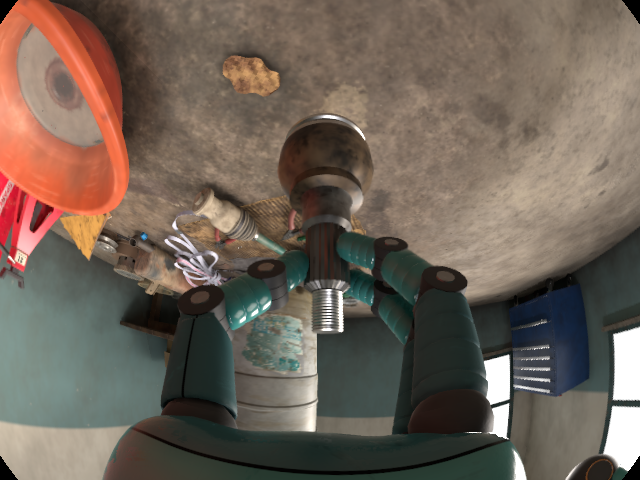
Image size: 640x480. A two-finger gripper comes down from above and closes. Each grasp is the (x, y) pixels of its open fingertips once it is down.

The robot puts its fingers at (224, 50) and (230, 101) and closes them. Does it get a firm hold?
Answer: No

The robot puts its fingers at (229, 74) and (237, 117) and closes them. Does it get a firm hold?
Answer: No

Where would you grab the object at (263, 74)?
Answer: [[246, 98], [252, 44]]

